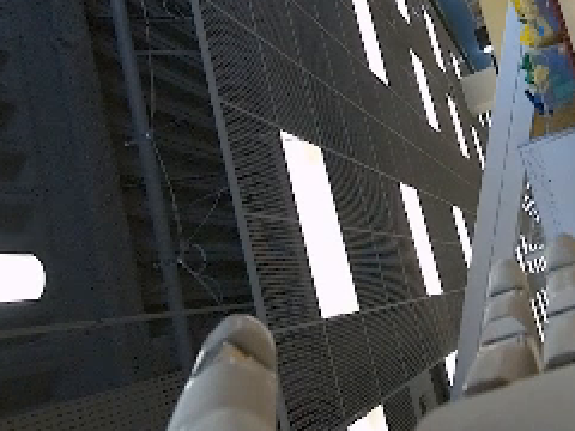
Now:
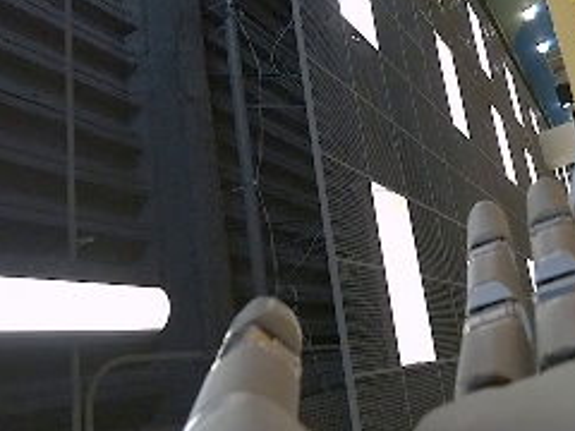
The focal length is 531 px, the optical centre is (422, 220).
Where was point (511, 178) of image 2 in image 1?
[433, 125]
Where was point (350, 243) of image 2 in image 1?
[263, 197]
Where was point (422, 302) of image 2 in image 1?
[344, 254]
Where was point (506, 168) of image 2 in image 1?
[428, 115]
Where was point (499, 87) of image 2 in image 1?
[419, 32]
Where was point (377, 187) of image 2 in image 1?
[288, 137]
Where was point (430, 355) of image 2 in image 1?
[353, 306]
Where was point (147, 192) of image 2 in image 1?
[22, 151]
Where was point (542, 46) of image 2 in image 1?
out of view
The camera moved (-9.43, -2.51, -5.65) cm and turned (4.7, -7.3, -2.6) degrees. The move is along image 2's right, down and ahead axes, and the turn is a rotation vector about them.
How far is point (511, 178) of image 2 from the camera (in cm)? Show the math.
In image 1: (433, 125)
Lens distortion: small, but non-square pixels can throw off triangulation
Depth by eye: about 482.3 cm
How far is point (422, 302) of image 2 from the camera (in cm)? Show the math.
In image 1: (344, 254)
Lens distortion: small, but non-square pixels can throw off triangulation
Depth by eye: about 363.9 cm
